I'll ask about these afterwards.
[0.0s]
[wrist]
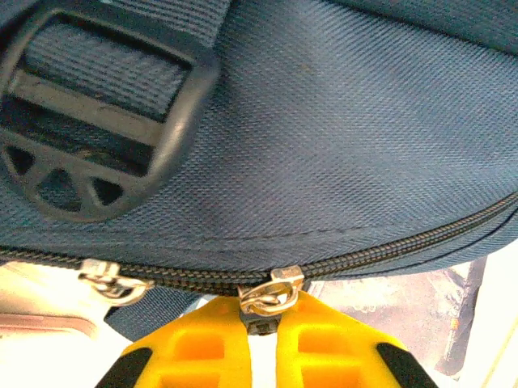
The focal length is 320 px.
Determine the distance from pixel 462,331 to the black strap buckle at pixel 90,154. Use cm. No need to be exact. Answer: 31
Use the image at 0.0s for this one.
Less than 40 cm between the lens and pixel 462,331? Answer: yes
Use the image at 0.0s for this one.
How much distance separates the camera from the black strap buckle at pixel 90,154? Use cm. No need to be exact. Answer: 5
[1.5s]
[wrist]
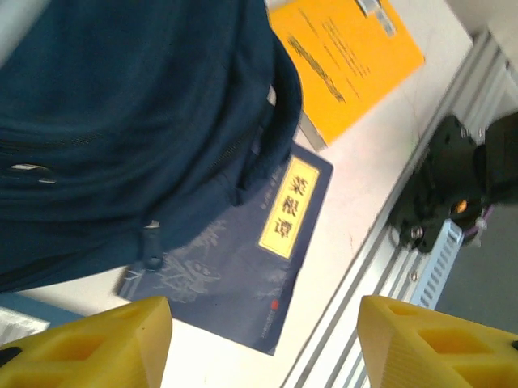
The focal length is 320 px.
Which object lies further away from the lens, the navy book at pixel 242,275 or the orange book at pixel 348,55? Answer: orange book
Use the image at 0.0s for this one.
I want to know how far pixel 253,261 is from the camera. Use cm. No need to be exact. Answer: 7
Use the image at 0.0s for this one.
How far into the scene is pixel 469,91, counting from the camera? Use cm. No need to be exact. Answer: 7
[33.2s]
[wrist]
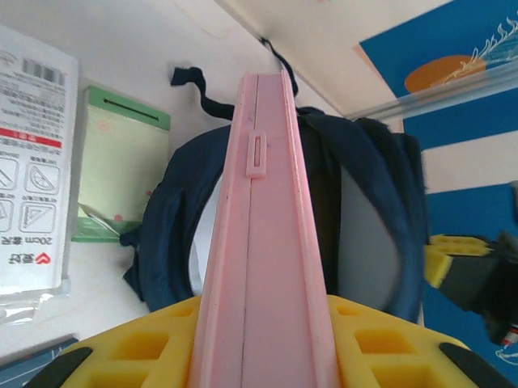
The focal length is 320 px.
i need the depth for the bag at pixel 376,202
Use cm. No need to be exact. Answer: 29
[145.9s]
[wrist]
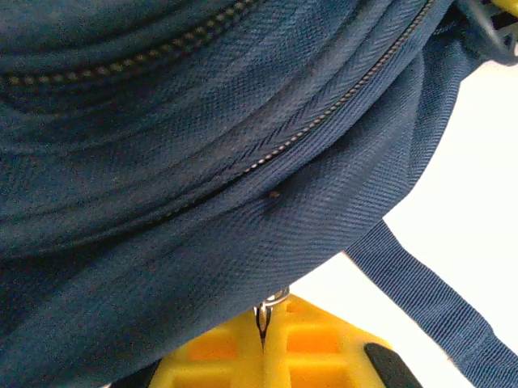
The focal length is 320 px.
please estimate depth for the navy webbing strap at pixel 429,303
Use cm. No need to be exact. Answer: 14
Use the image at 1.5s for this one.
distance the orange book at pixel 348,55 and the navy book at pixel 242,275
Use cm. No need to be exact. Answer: 26
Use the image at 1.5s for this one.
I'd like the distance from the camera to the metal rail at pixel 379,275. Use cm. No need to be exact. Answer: 34
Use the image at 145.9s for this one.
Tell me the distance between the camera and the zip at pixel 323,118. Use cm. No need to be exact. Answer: 7
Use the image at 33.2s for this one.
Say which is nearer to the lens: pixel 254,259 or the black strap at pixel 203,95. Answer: pixel 254,259
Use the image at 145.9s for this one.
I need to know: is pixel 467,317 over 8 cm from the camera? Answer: yes
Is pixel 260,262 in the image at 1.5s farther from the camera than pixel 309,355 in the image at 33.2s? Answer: yes
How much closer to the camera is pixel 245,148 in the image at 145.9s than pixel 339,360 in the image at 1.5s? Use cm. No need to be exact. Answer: 24
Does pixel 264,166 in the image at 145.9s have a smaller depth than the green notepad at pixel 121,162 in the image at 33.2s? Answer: yes
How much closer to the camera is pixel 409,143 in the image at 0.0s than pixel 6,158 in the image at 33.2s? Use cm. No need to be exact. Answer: 18
